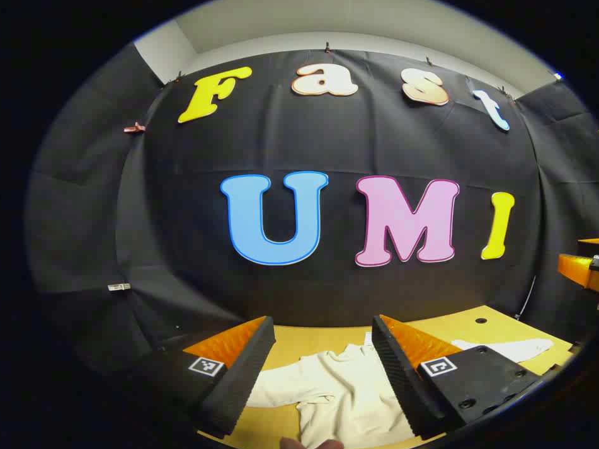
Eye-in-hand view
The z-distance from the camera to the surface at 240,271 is twenty-five inches.
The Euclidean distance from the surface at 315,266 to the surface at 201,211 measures seventeen inches.
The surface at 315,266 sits twenty-four inches from the camera.
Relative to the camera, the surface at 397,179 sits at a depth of twenty-one inches.
